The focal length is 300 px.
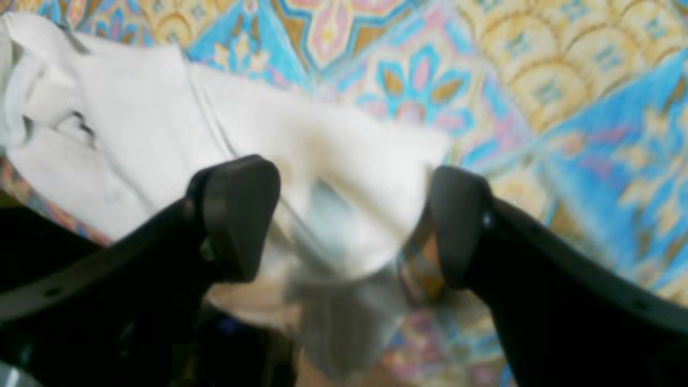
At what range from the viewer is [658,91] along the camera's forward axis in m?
0.118

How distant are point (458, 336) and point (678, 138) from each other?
13.0 cm

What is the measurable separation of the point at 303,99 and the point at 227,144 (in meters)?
0.054

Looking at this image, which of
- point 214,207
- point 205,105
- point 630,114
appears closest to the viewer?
point 214,207

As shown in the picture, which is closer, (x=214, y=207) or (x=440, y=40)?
(x=214, y=207)

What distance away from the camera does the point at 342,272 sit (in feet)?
0.550

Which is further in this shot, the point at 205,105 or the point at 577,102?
the point at 205,105

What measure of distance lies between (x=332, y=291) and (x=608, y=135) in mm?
154

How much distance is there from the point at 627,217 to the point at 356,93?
13.7 centimetres

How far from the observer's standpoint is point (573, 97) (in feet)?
0.420

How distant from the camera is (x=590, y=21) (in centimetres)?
12.3

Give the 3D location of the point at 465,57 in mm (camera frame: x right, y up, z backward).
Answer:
(58, 65, -140)

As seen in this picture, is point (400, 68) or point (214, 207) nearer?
point (214, 207)

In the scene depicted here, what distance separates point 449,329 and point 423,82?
130 mm

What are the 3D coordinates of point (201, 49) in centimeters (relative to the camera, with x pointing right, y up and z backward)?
(-9.0, 9.1, -18.5)

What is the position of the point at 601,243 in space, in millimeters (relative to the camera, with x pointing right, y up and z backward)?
(116, -22, -131)

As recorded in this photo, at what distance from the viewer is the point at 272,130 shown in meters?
0.173

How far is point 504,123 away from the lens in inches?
5.41

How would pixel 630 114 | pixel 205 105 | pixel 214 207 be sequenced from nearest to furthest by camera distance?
pixel 214 207, pixel 630 114, pixel 205 105

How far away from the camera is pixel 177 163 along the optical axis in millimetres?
179

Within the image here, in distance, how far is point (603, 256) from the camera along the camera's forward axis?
132mm

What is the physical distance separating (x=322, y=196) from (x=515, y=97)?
107mm

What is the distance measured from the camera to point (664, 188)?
0.400ft
